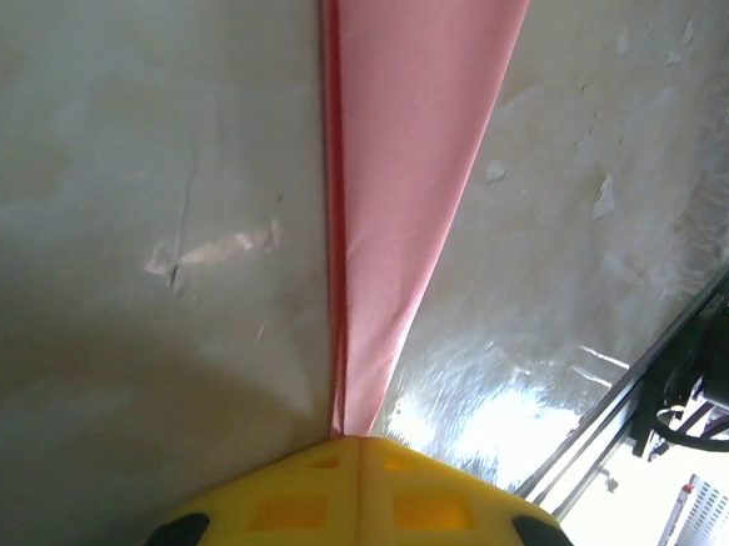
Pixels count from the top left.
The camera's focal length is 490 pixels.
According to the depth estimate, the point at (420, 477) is 0.07 m from the camera.
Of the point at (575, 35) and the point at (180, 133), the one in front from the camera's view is the point at (180, 133).
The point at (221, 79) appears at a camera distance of 0.05 m.
